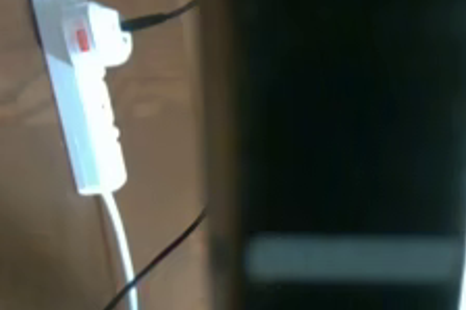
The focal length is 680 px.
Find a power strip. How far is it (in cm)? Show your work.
Pixel: (82, 38)
Endpoints: (48, 74), (129, 54)
Apparent span = √((129 − 48)² + (74 − 54)²) = 83 px
Actual span ≈ 6.7 cm
Distance = focal length × actual span / apparent span = 680 × 6.7 / 83 = 54.9 cm
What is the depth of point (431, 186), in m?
0.049
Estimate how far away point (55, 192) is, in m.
0.532
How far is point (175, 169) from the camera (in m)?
0.844
